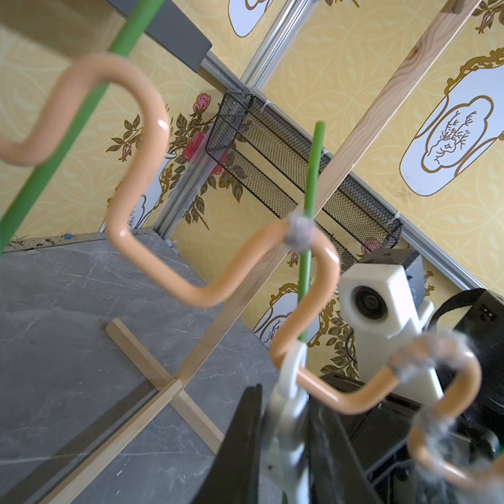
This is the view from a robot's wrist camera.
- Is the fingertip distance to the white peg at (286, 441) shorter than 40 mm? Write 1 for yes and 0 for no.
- 1
